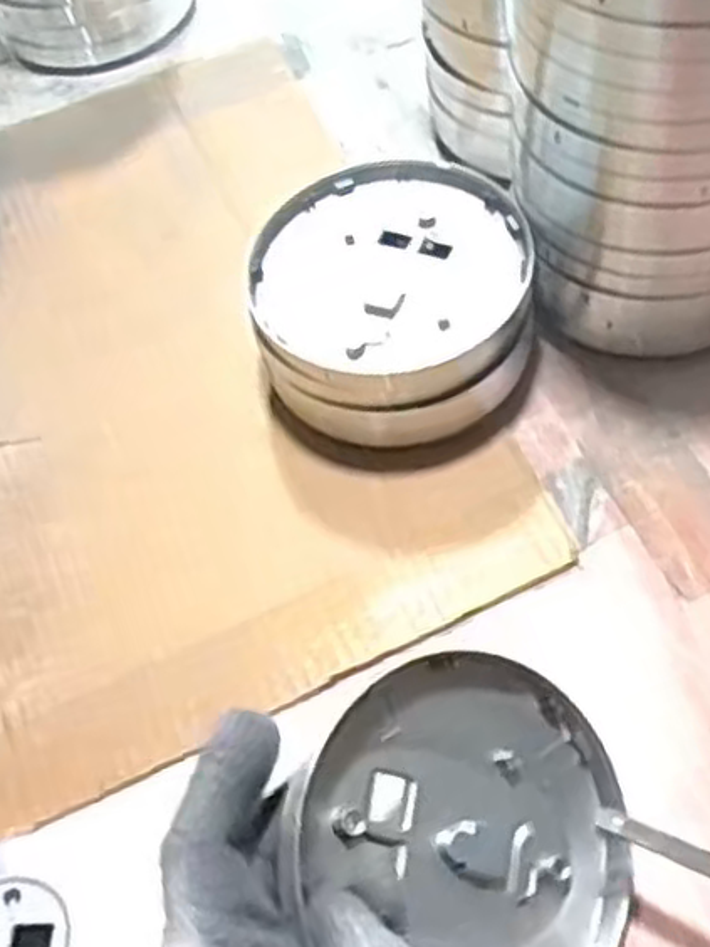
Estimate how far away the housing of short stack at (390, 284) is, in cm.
52.0
